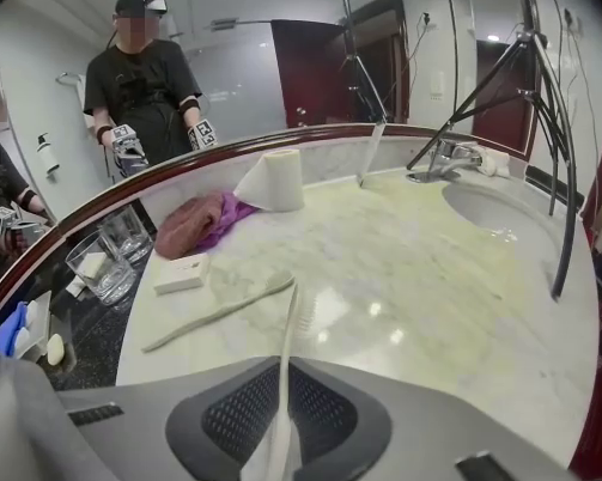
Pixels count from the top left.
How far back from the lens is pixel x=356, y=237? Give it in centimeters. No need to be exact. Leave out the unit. 26
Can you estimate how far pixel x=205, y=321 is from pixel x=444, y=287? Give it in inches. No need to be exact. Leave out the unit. 10
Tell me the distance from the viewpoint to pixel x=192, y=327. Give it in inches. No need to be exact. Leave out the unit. 6
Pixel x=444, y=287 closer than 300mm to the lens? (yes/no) yes
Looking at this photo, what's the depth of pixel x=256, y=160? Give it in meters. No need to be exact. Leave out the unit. 0.36
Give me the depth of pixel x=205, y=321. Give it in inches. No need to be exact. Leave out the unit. 6
